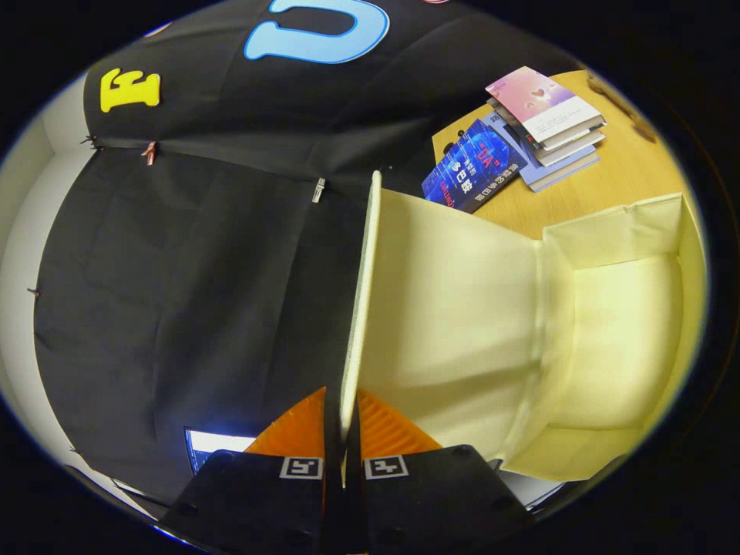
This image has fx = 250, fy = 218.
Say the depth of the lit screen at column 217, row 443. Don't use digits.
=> Four hundred fifty-seven millimetres.
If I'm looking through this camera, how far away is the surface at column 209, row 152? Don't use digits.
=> Six hundred sixty-seven millimetres.
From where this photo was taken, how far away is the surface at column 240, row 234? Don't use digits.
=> Seven hundred twenty-five millimetres.
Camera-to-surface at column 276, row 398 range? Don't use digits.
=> Six hundred ninety-one millimetres.
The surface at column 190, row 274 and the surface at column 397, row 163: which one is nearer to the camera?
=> The surface at column 190, row 274.
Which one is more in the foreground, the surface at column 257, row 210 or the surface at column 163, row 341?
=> The surface at column 163, row 341.
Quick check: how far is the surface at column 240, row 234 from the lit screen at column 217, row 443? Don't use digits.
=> Seven hundred forty-six millimetres.
